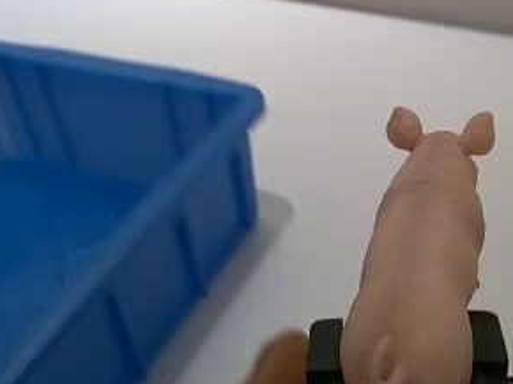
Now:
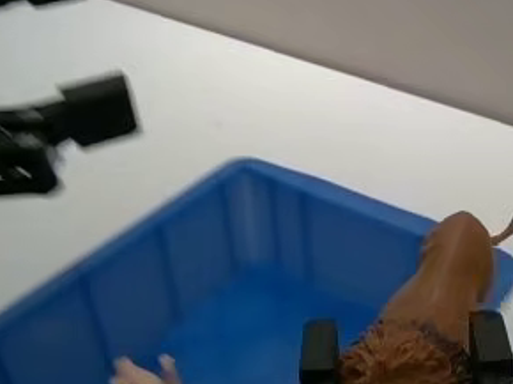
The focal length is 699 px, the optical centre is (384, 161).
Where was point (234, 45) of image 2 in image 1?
out of view
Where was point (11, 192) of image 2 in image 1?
out of view
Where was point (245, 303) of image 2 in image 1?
[2, 198]
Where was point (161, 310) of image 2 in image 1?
out of view
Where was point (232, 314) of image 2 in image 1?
out of view
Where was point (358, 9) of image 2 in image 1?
out of view
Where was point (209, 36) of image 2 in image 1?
out of view
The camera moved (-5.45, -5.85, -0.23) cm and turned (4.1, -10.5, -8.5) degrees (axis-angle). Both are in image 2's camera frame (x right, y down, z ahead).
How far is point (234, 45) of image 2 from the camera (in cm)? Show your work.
Same point in image 1: out of view, so can't triangulate
Depth by eye ≈ 69.5 cm
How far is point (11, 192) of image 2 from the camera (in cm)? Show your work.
Same point in image 1: out of view, so can't triangulate
Depth by eye ≈ 18.8 cm
